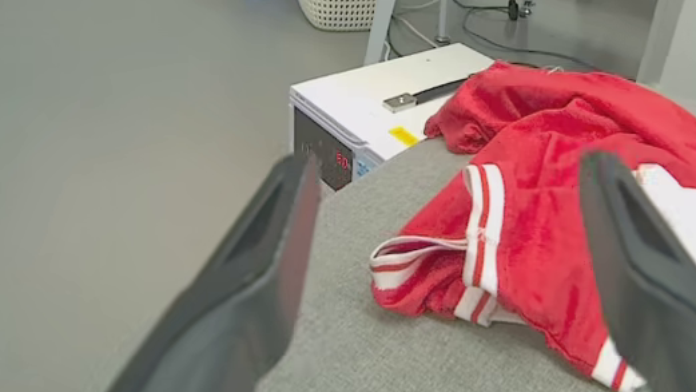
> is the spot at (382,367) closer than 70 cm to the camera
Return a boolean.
True
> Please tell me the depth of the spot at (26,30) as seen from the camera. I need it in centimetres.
150.5 cm.
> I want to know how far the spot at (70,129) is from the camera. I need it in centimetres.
115.6 cm.
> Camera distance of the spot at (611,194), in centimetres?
9.0 cm.
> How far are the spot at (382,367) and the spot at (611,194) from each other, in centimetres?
21.4 cm.
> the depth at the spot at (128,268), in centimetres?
88.5 cm.
